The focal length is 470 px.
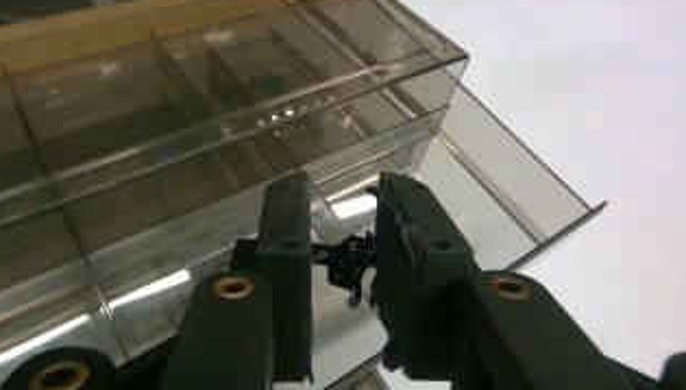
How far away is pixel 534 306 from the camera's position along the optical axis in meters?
0.072

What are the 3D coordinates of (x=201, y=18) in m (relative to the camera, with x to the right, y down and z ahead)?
(-0.076, -0.095, 0.247)

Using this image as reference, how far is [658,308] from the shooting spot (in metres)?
0.263

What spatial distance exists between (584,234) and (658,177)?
0.294ft

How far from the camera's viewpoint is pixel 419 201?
95 mm

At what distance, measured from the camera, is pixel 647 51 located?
43.1 cm

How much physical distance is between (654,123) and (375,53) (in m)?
0.263

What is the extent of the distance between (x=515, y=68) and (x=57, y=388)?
385 millimetres

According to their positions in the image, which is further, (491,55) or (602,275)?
(491,55)

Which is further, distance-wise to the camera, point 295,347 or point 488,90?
point 488,90

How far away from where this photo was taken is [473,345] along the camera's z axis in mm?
74

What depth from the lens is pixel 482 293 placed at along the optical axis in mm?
74

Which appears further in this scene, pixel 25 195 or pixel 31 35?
pixel 31 35

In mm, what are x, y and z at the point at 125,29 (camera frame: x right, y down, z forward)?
(-109, -83, 226)

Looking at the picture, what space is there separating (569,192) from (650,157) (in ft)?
0.732

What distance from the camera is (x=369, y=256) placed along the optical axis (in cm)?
9.2

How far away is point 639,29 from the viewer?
453 mm
